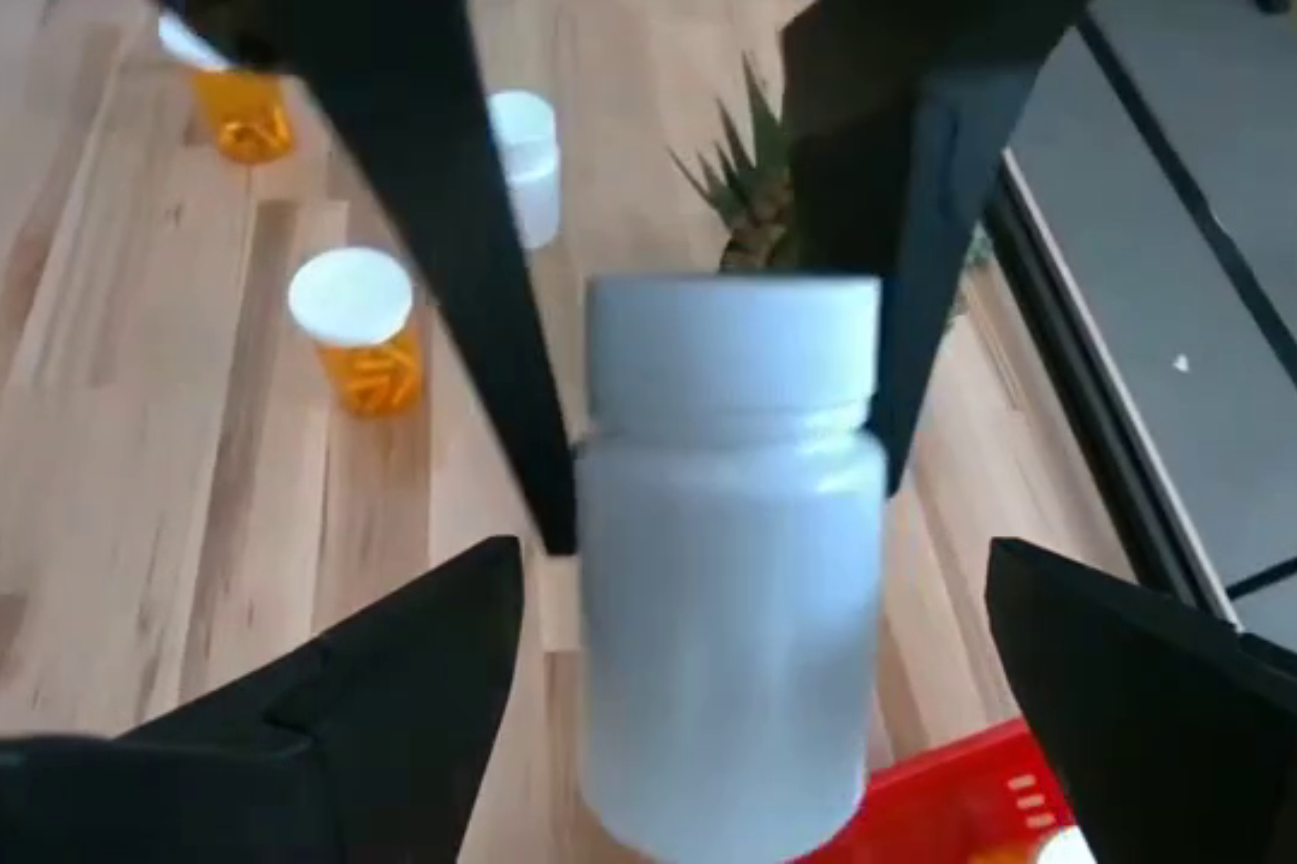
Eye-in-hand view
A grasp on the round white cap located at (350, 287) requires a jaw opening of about five centimetres.
